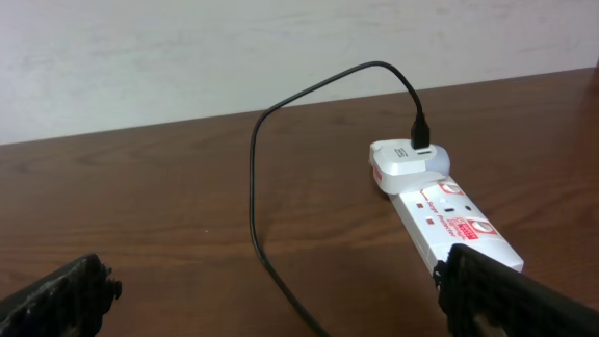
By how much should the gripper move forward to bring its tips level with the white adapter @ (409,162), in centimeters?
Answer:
About 21.9 centimeters, forward only.
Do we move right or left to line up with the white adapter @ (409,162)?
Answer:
right
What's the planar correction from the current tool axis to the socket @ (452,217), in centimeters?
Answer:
Aligning the claw with the socket @ (452,217) in gripper coordinates takes 16.0 centimeters right and 9.6 centimeters down.
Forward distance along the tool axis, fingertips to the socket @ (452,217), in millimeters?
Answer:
172 millimeters or so.
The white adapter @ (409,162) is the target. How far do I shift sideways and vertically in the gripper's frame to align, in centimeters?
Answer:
It's 13.5 centimeters right and 6.6 centimeters down in the gripper's frame.
